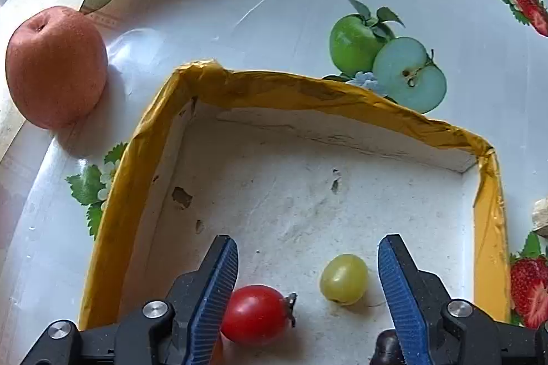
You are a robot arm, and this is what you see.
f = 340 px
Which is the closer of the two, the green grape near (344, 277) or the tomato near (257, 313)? The tomato
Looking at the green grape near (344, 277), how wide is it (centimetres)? 2.3 centimetres
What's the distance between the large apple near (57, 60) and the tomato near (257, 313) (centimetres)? 16.3 centimetres
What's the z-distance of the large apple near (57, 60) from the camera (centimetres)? 14.2 centimetres
